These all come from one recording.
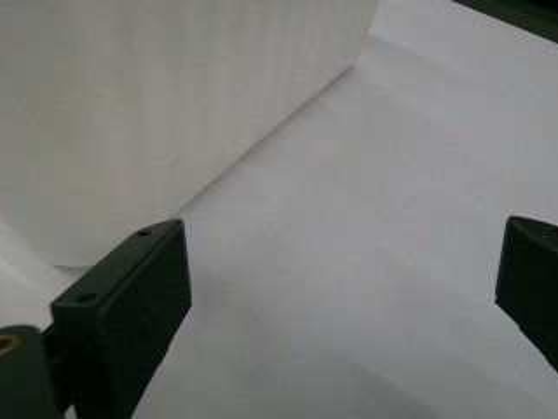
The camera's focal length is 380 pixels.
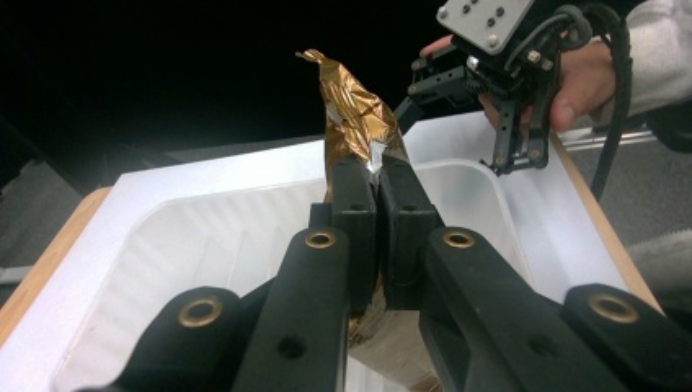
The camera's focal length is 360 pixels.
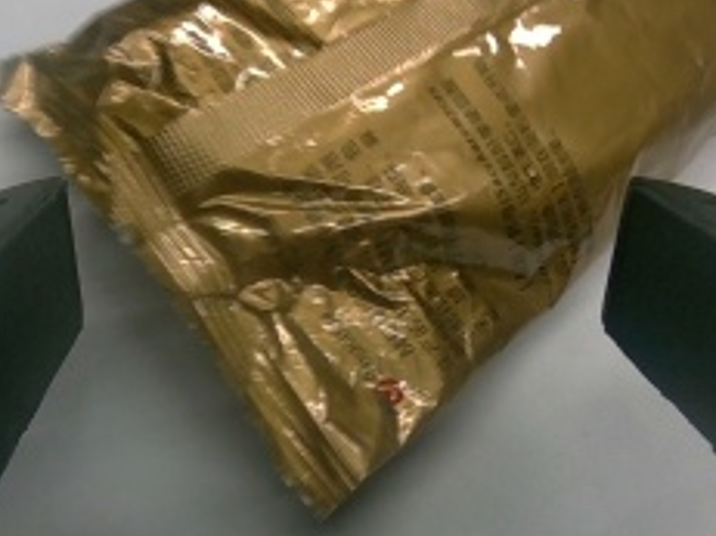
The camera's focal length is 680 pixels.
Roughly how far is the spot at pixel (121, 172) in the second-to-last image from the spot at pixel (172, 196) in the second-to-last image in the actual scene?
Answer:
About 1195 mm.
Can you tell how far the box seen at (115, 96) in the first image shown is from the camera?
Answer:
Roughly 95 mm.
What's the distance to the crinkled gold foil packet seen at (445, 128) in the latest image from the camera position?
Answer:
106 mm from the camera.
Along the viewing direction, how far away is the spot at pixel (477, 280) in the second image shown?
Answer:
It's about 63 mm away.
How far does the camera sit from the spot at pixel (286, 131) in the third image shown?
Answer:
Close to 100 mm.
